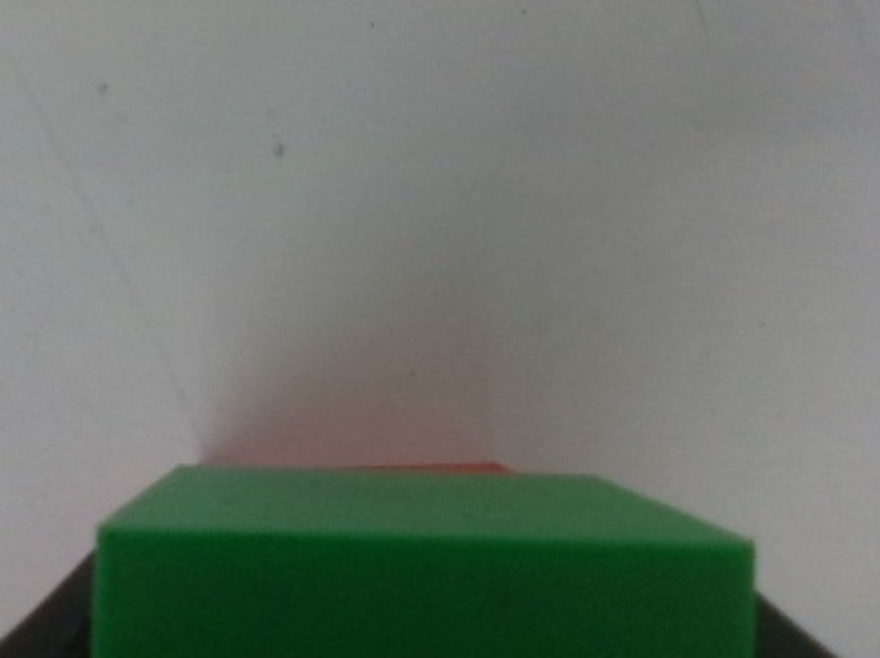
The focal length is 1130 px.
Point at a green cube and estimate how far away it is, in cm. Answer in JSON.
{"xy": [385, 634], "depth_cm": 9.3}
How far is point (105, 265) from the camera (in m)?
0.179
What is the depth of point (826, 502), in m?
0.187
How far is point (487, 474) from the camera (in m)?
0.173
